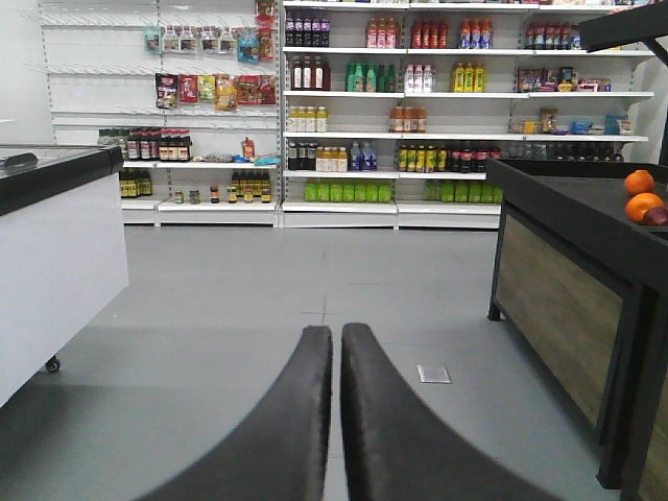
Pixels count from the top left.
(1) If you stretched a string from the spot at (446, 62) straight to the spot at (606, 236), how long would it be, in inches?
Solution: 120.1in
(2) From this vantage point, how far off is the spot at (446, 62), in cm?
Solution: 393.5cm
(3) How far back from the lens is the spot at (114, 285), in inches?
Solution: 70.5in
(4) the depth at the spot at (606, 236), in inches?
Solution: 46.9in
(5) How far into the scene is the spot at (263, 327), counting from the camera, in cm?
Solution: 230.9cm
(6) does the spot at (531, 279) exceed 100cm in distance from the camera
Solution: yes
